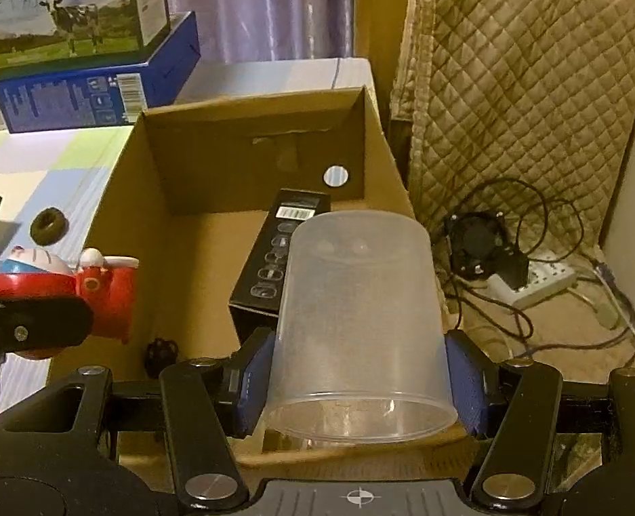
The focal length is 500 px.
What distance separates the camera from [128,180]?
399 mm

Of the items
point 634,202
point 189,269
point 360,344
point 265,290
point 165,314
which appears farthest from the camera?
point 634,202

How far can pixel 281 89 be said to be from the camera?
0.722 metres

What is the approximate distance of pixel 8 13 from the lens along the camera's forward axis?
548 millimetres

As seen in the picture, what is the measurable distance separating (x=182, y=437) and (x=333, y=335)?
62 millimetres

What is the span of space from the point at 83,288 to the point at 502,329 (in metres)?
0.726

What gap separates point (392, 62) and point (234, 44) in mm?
998

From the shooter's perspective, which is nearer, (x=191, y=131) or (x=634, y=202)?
(x=191, y=131)

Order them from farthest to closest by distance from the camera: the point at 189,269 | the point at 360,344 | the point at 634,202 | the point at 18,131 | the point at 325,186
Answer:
the point at 634,202 → the point at 18,131 → the point at 325,186 → the point at 189,269 → the point at 360,344

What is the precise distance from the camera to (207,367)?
106mm

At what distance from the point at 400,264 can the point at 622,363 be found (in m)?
0.755

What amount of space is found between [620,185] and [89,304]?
930mm

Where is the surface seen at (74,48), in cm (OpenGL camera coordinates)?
(-33.8, 27.6, -59.2)

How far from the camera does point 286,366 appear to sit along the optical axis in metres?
0.128

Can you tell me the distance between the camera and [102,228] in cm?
34.0

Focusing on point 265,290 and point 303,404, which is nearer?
point 303,404

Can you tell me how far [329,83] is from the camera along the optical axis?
0.729 metres

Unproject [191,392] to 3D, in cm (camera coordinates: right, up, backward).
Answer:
(-2.3, -2.5, -8.9)

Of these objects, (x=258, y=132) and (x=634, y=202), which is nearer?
(x=258, y=132)

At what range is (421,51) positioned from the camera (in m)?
0.717

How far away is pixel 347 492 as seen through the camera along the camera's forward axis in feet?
0.195

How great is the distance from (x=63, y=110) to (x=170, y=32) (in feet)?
0.647

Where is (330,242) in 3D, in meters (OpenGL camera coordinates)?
(0.004, 0.005, -0.151)
